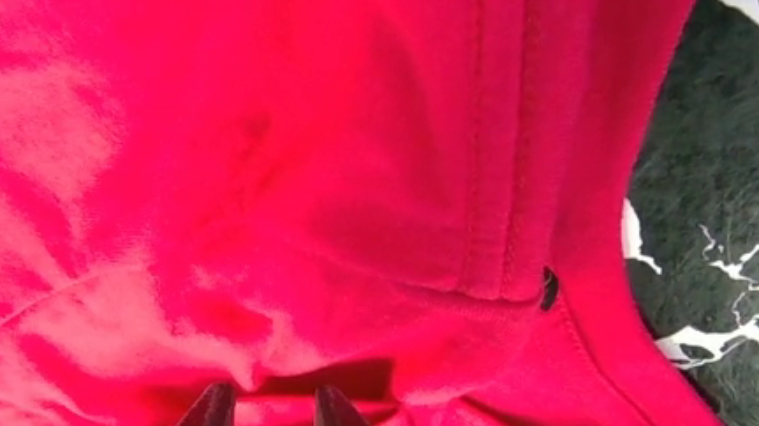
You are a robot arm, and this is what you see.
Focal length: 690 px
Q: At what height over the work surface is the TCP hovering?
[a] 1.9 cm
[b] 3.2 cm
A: [b]
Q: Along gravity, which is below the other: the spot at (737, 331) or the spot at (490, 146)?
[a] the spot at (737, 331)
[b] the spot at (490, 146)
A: [a]
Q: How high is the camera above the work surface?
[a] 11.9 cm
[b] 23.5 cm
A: [a]
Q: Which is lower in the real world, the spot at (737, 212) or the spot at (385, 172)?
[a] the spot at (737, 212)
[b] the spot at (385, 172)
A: [a]
